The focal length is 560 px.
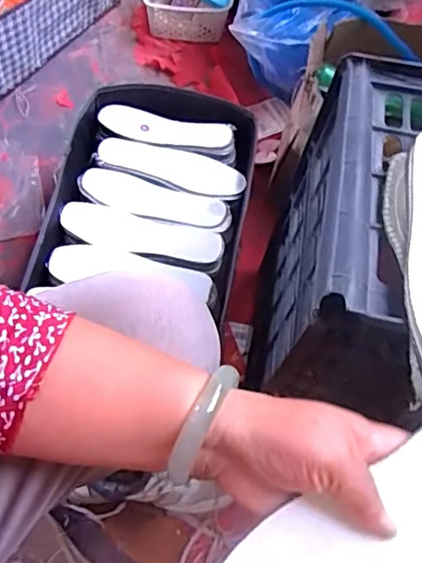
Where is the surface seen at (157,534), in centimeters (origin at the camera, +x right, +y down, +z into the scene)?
(-7.5, 33.4, 77.1)

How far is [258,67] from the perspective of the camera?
1.05 meters

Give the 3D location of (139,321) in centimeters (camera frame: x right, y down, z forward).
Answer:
(-5.2, 2.7, 39.8)

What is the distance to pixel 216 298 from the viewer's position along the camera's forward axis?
0.75 m

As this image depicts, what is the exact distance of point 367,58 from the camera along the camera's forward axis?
0.54 metres

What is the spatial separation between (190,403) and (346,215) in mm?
218

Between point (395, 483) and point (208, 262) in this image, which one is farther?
point (208, 262)

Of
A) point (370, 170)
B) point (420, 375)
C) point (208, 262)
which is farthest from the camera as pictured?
point (208, 262)

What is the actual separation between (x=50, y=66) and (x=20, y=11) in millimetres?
196

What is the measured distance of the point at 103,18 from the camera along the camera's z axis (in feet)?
3.98

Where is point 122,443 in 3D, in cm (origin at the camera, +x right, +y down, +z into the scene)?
(-5.3, 9.4, 33.2)

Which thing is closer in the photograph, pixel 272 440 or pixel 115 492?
pixel 272 440

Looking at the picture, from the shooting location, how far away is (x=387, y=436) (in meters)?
0.34

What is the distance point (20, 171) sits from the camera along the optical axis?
1.01 m

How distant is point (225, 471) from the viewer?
0.33m

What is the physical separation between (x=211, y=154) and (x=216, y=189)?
0.07m

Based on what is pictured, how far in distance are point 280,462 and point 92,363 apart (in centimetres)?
11.8

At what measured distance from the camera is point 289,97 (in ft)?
3.66

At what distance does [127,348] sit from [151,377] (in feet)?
0.08

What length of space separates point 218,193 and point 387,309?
45.9 centimetres

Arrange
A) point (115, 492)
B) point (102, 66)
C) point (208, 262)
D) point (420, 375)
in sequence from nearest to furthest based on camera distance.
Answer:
point (420, 375)
point (115, 492)
point (208, 262)
point (102, 66)

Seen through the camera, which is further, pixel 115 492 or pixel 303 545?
pixel 115 492

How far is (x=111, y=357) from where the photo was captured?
335 mm
